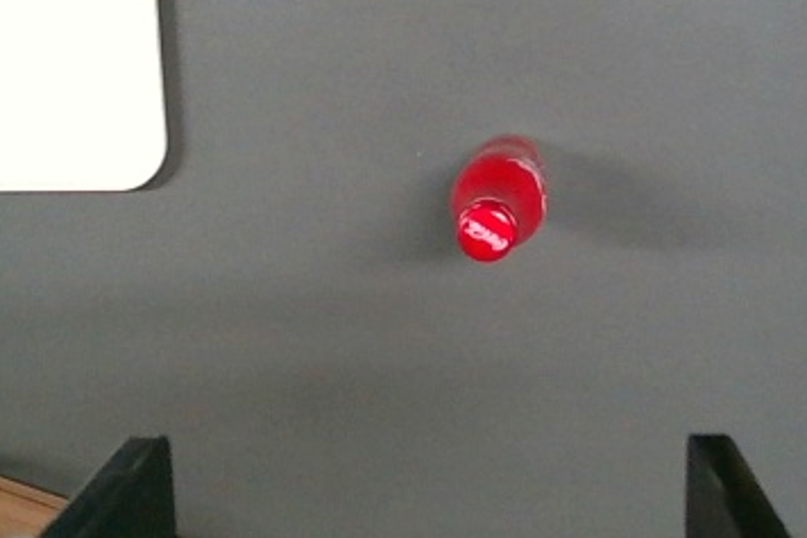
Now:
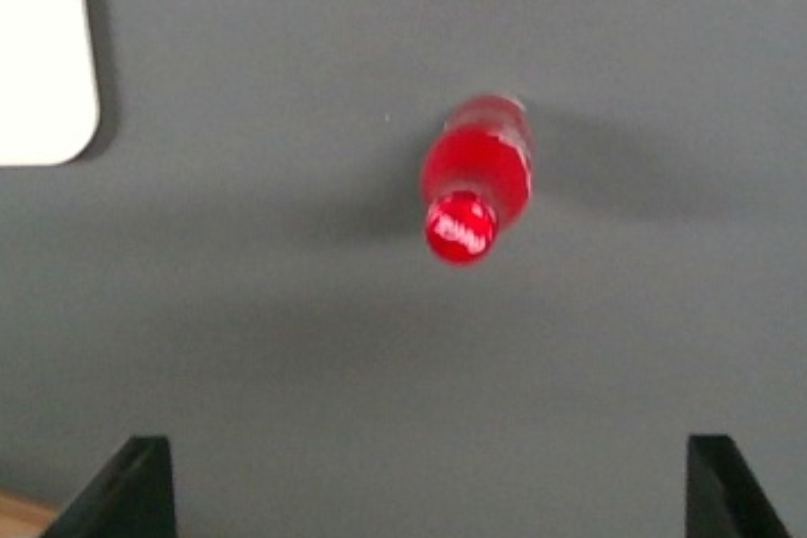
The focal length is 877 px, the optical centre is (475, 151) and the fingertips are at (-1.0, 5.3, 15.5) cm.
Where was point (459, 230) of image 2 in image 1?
[485, 232]
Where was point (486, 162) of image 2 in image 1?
[508, 180]
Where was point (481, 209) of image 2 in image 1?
[504, 216]
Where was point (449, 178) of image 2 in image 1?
[477, 191]
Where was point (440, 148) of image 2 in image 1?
[468, 171]
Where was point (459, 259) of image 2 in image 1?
[483, 258]
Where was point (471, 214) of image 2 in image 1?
[495, 219]
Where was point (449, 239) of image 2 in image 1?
[477, 238]
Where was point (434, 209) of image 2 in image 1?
[463, 216]
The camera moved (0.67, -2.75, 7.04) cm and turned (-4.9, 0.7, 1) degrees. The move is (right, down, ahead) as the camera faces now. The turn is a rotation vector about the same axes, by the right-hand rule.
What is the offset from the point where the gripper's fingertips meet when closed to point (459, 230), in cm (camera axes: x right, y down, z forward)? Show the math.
In image 1: (485, 232)
Lens distortion: small
With the camera's turn undone = (485, 232) rotated by (4.9, -0.7, -1) degrees = (475, 157)
Disparity in y = 157 - 230 = -73 px
Pixels from centre = 157 - 151 = 6 px
Depth = (focal length × move down - pixels from centre × move ahead) / disparity = (877 × (-2.75) - 6 × 7.04) / (-73) = (-2411.75 - 42.24) / (-73) = -2453.99 / (-73) = 33.6 cm
Right of the camera = (x - centre x) × depth / focal length = (459 - 475) × 33.6 / 877 = -0.6 cm
Down from the camera = (y - centre y) × depth / focal length = (230 - 151) × 33.6 / 877 = 3.0 cm
Offset = (right, down, depth) - fingertips = (-0.6, 3.0, 33.6) - (-1.0, 5.3, 15.5) = (0.4, -2.3, 18.1) cm
Between the fingers? no
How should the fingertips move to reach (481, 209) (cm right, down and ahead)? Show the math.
In image 1: (504, 216)
Lens distortion: small
With the camera's turn undone = (504, 216) rotated by (4.9, -0.7, -1) degrees = (494, 140)
Disparity in y = 140 - 209 = -69 px
Pixels from centre = 140 - 151 = -11 px
Depth = (focal length × move down - pixels from centre × move ahead) / disparity = (877 × (-2.75) - (-11) × 7.04) / (-69) = (-2411.75 - (-77.44)) / (-69) = -2334.31 / (-69) = 33.8 cm
Right of the camera = (x - centre x) × depth / focal length = (481 - 475) × 33.8 / 877 = 0.2 cm
Down from the camera = (y - centre y) × depth / focal length = (209 - 151) × 33.8 / 877 = 2.2 cm
Offset = (right, down, depth) - fingertips = (0.2, 2.2, 33.8) - (-1.0, 5.3, 15.5) = (1.2, -3.1, 18.3) cm
Between the fingers? no
